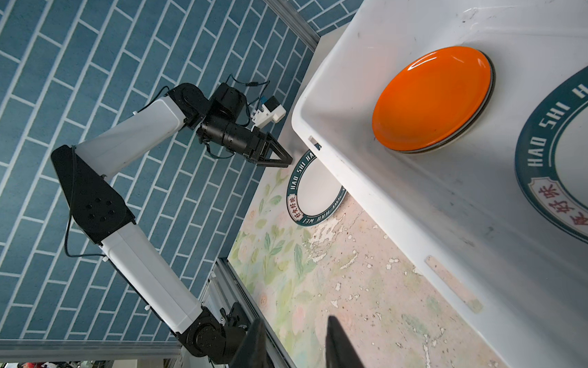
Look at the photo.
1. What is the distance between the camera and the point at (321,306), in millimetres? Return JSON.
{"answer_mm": 379}
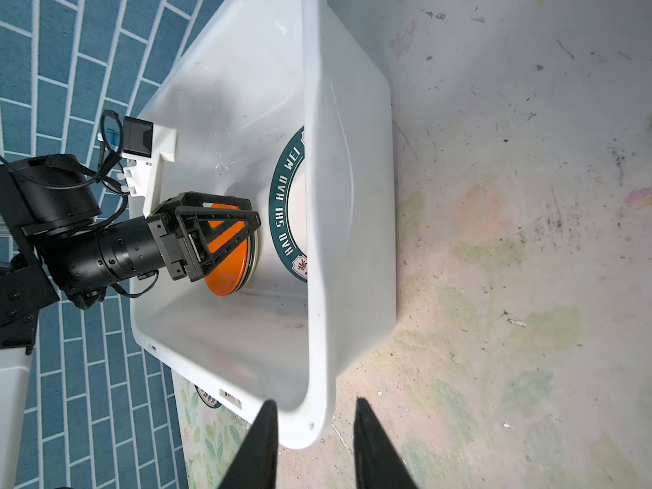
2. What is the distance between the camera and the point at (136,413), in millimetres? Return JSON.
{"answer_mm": 652}
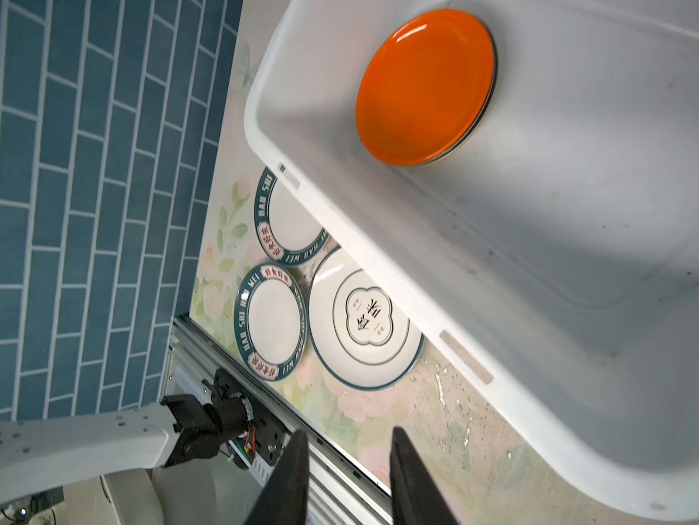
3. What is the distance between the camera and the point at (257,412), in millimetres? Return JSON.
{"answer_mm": 493}
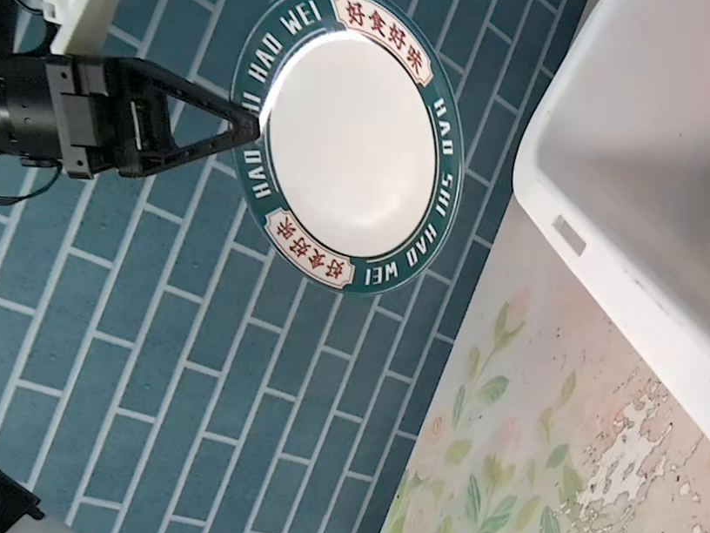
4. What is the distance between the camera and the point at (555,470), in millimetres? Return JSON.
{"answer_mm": 419}
